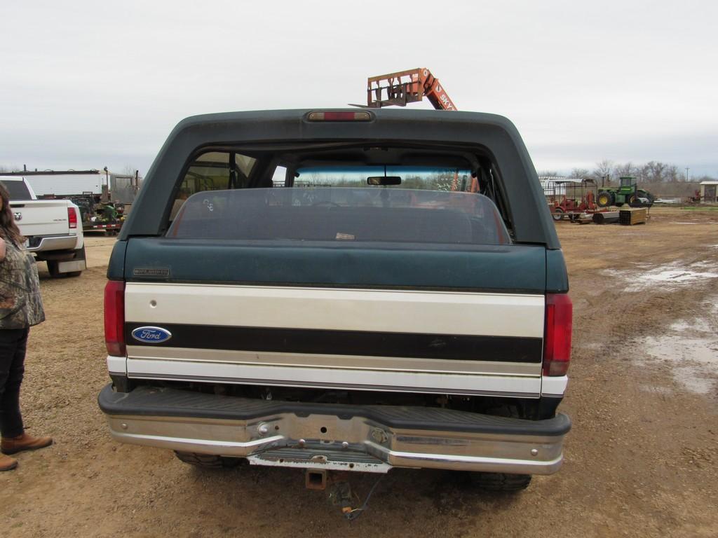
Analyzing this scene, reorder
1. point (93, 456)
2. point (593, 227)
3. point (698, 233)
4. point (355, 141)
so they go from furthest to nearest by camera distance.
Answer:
point (593, 227), point (698, 233), point (93, 456), point (355, 141)

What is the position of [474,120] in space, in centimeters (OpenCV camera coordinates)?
(55, -71, 256)

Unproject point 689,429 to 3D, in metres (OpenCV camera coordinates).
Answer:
(2.51, 1.22, 4.05)

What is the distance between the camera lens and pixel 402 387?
2.35 metres

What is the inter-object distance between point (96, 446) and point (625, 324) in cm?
650

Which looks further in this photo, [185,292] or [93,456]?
[93,456]

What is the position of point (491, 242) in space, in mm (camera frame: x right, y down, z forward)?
(641, -130, 2570)

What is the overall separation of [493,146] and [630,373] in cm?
377

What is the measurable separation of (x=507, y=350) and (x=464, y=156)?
5.02ft

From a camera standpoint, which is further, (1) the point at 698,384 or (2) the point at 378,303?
(1) the point at 698,384

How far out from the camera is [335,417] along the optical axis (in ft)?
7.66

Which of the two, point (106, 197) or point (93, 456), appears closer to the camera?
point (93, 456)

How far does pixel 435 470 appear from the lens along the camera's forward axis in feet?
11.4

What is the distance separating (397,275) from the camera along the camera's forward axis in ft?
7.49

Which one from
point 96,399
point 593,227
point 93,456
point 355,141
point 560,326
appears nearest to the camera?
point 560,326

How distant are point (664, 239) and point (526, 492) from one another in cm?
2012

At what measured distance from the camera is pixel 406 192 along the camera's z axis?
2760 millimetres

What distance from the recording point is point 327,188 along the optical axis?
2902mm

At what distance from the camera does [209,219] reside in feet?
8.93

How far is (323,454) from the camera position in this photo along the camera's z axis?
2336 mm

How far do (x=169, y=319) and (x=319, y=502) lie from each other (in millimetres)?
1451

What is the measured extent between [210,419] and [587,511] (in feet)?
7.11

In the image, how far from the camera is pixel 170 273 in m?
2.39
